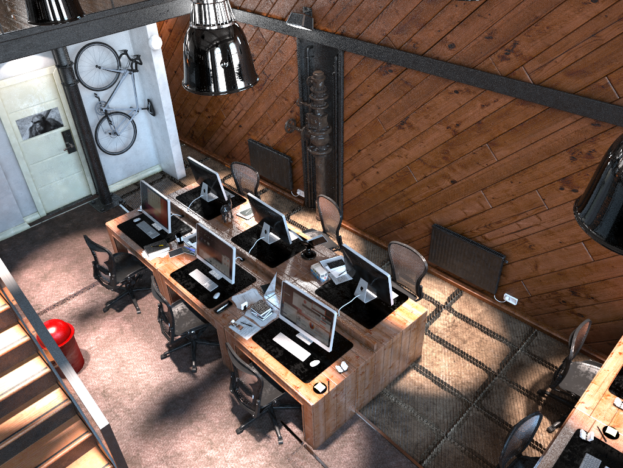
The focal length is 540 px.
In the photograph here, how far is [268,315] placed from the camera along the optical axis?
19.2 ft

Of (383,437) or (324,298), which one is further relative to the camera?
(324,298)

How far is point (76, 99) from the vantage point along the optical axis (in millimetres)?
7961

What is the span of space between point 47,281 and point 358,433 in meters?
4.84

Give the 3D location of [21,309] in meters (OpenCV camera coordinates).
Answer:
(-2.30, 0.60, 4.28)

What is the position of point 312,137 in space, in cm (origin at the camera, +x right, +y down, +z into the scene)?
(1, -137, 766)

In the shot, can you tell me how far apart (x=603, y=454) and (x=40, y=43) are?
23.9 feet

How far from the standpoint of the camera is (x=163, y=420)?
5.70 m

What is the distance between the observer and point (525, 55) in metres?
5.22

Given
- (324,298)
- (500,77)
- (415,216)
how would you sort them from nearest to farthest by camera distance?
(500,77) < (324,298) < (415,216)

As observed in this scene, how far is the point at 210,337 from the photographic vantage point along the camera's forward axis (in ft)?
21.7

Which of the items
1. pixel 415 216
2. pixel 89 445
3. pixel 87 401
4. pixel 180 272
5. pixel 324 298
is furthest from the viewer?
pixel 415 216

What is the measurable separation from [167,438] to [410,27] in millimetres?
5095

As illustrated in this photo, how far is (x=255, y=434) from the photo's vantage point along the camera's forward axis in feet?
18.2

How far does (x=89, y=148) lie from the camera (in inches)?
332

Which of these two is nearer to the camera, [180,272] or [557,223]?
[557,223]

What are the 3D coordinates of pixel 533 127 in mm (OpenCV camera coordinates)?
(2260, -1082, 5499)

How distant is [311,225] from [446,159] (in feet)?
8.77

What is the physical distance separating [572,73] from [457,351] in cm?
324

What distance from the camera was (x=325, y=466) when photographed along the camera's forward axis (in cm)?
521

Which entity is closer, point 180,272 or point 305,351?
point 305,351

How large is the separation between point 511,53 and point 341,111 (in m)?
2.53

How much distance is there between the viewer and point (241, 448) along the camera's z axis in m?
5.41
